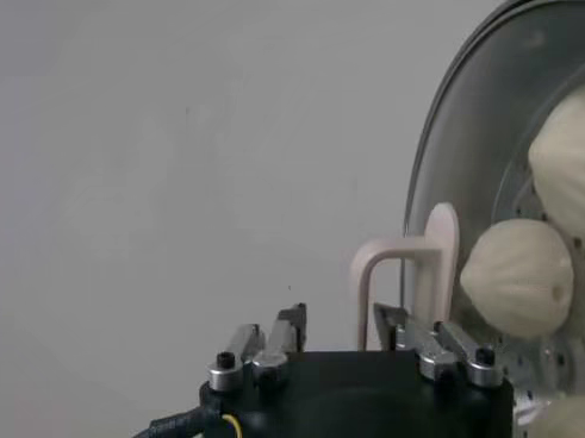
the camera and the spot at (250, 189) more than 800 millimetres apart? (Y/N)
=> N
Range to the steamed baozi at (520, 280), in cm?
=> about 22.1 centimetres
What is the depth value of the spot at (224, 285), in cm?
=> about 53.5 centimetres
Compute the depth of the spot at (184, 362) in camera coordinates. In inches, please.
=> about 21.7 inches
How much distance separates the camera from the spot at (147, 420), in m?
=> about 0.563 metres
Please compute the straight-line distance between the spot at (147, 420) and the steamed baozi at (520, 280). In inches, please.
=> about 21.3 inches
